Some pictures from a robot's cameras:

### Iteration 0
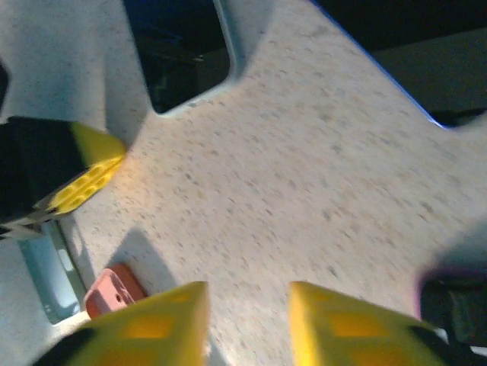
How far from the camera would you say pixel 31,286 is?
34.5 cm
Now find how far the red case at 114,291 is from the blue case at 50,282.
11.1 cm
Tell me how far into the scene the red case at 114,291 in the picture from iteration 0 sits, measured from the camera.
26.2 cm
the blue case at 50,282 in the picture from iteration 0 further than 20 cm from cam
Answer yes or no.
Yes

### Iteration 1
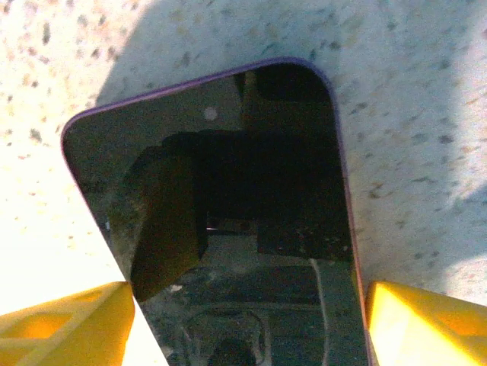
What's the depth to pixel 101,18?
7.5 cm
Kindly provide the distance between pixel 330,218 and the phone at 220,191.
3.0 cm
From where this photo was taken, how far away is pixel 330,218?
8.0 cm
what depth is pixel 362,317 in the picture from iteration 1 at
9.3 cm
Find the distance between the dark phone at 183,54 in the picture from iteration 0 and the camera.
18.9 cm
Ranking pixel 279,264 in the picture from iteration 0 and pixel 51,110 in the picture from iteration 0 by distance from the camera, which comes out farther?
Pixel 51,110 in the picture from iteration 0
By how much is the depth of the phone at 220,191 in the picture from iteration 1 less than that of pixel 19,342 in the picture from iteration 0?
29.8 cm
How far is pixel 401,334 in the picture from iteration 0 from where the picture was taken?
6.1 cm
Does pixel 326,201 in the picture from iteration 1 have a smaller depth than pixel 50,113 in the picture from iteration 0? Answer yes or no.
Yes
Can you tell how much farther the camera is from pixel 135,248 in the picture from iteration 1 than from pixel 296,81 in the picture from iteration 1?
2.2 cm
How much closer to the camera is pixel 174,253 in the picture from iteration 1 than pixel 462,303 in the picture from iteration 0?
4.1 cm
